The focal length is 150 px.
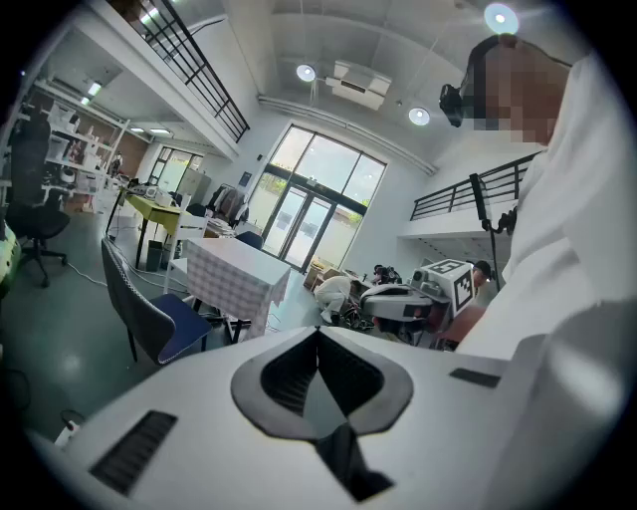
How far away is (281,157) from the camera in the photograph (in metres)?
4.301

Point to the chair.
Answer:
[160,320]

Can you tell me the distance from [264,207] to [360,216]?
2.979m

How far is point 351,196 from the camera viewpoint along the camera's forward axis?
4359mm

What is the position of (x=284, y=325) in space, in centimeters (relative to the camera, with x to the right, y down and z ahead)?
(-42.5, 88.4, 179.8)

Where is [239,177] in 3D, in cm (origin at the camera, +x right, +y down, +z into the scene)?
(-240.7, -240.9, 404.4)

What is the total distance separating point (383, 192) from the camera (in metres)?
4.107

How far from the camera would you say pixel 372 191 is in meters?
4.347

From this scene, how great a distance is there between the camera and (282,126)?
3971mm

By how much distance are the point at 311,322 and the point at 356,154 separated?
16.358ft

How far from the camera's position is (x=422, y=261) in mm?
4171

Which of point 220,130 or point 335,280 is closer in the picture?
point 335,280

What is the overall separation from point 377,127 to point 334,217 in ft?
10.652

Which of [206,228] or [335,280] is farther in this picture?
[206,228]

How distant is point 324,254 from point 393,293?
4.228m

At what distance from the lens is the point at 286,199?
14.563 feet

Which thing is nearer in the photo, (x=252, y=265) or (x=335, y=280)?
(x=252, y=265)

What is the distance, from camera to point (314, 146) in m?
4.275
